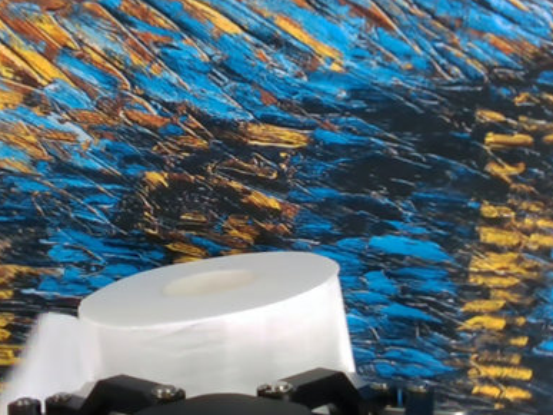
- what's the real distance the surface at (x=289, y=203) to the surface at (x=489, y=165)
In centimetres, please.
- About 11 centimetres
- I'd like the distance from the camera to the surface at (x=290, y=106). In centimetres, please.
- About 33 centimetres
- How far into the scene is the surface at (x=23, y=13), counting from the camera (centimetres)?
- About 31 centimetres
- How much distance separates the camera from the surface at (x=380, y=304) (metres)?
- About 0.35 metres
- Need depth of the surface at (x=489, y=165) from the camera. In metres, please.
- About 0.35 metres
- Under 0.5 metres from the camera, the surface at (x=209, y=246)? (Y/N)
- Y
